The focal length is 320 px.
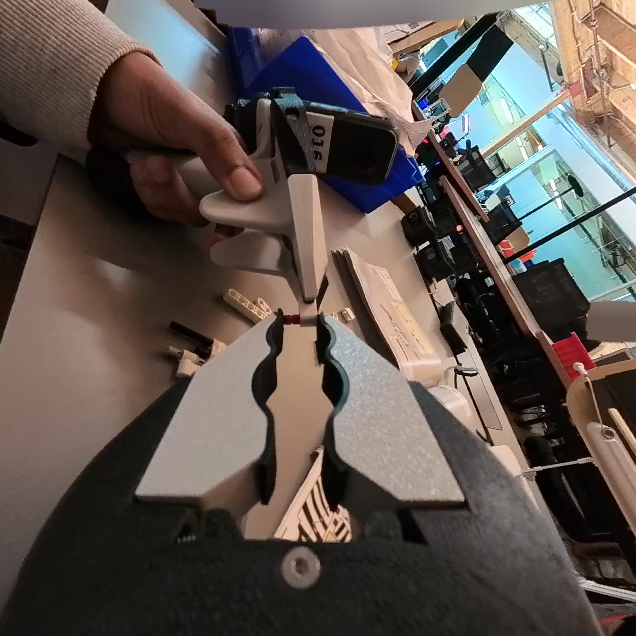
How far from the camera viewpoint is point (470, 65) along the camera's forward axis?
7.823 feet

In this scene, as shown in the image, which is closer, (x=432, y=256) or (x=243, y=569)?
(x=243, y=569)

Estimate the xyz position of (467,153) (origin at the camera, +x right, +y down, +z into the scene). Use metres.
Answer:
(1.081, -1.178, 2.534)

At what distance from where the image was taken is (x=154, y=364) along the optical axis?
0.552ft

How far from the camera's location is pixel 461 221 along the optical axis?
2.214 meters

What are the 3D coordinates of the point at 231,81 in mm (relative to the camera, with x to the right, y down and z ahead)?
(-110, -292, 426)

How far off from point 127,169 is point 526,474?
61.4 cm

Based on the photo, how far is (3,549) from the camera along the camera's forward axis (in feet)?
0.317

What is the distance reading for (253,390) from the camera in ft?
0.287

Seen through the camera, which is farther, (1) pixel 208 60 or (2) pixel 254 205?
(1) pixel 208 60

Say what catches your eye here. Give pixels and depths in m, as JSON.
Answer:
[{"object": "black axle", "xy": [192, 333], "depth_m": 0.189}, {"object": "white beam", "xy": [246, 302], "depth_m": 0.236}, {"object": "blue bin", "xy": [317, 82], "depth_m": 0.380}]

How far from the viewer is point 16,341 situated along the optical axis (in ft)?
0.422

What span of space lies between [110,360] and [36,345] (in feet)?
0.094

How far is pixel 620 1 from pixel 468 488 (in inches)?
278.64

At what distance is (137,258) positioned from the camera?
193 mm

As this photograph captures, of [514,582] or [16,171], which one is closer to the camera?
[514,582]

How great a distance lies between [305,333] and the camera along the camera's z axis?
0.935ft

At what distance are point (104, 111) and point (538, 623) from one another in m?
0.248
